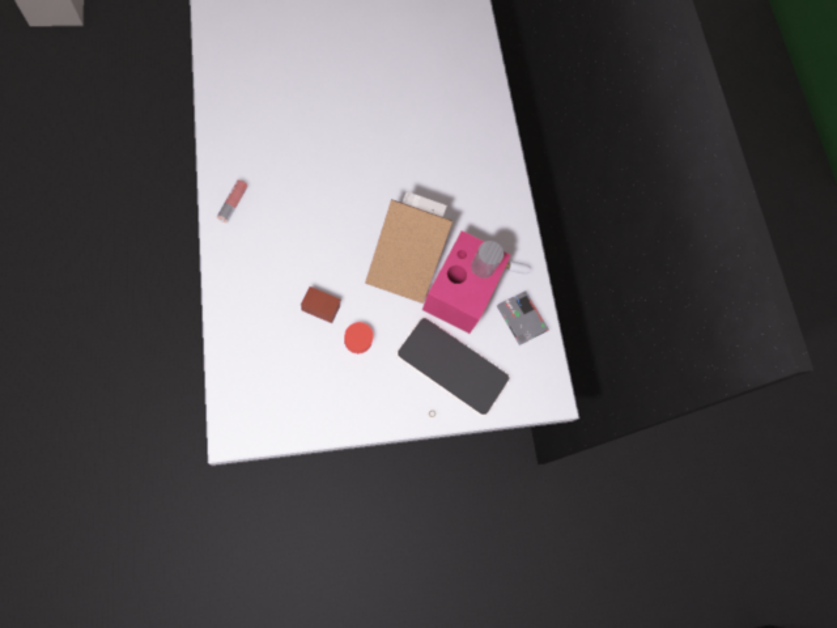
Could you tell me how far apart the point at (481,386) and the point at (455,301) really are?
Approximately 13 cm
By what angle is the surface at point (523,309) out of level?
Approximately 0°
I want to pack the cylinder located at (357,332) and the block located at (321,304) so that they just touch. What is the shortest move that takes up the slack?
Approximately 2 cm
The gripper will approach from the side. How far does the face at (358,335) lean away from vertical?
Approximately 90°
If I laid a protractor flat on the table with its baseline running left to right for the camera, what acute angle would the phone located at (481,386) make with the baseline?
Approximately 34°
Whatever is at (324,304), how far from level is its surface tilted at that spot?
Approximately 1°
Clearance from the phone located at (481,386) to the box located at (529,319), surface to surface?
Approximately 5 cm
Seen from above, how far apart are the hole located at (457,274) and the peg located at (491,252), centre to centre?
Approximately 4 cm
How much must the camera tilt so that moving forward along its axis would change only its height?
Approximately 20°
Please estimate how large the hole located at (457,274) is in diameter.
Approximately 3 cm
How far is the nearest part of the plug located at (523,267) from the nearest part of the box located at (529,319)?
Approximately 3 cm
